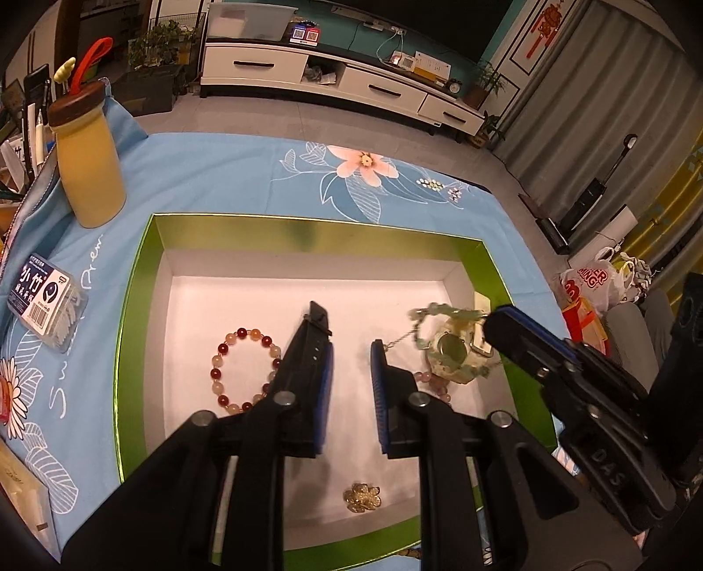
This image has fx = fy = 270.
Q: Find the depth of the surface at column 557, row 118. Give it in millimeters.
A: about 1497 mm
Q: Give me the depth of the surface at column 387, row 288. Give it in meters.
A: about 0.254 m
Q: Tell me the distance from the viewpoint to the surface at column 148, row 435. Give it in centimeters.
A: about 10.0 cm
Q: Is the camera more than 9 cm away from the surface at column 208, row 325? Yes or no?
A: yes
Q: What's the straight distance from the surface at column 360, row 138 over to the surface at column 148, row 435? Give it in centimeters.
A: about 155.5 cm
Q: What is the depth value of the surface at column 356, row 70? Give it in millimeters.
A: about 1265 mm
